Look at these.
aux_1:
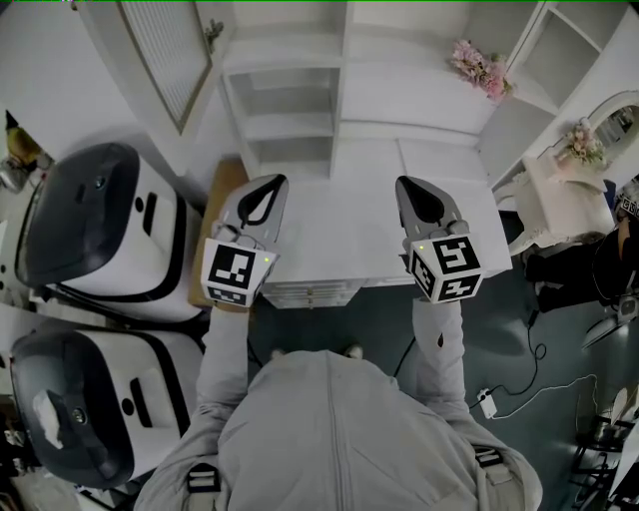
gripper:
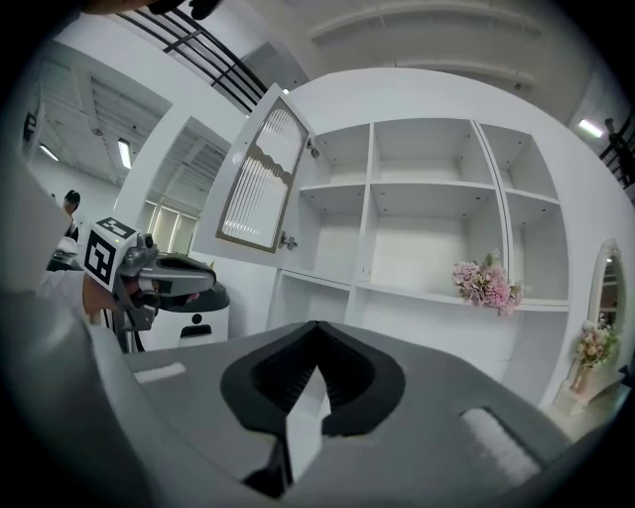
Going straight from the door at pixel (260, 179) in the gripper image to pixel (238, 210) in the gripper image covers 125 millimetres.
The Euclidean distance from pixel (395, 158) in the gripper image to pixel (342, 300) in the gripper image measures 722 millimetres.
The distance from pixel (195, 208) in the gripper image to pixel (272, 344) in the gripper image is 5863 millimetres.
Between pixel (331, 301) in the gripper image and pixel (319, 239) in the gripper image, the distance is 301 millimetres.
